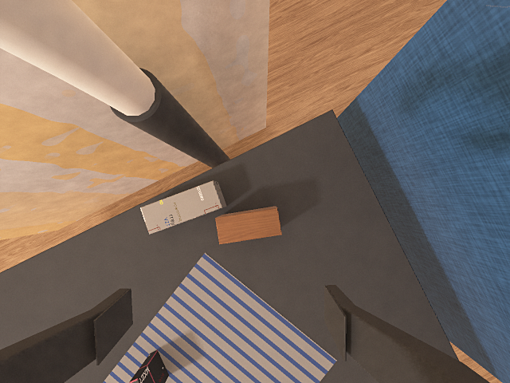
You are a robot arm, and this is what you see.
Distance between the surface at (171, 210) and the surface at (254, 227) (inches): 5.1
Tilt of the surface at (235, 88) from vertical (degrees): 0
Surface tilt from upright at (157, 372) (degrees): 0
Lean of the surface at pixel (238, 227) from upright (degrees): 90
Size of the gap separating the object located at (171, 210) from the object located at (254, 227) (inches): 0.4
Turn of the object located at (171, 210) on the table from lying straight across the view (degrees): 20
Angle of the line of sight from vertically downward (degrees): 3
